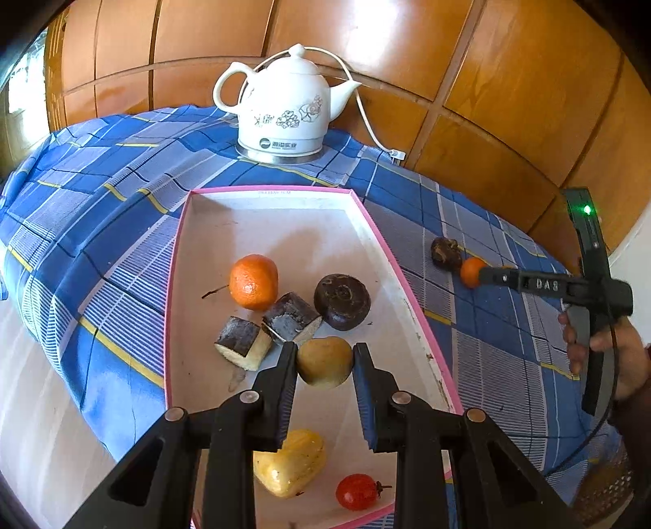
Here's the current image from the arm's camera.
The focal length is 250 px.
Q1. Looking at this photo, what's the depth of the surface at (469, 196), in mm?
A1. That's 498 millimeters.

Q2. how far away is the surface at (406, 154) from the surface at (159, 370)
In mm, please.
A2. Straight line: 568 millimeters.

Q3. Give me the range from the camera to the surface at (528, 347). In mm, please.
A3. Maybe 252 millimeters.

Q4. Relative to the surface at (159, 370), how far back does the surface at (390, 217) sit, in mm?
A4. I'd say 183 millimeters.

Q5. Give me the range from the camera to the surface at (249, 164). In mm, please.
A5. I'd estimate 335 millimeters.

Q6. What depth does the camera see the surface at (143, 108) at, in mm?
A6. Close to 477 millimeters.

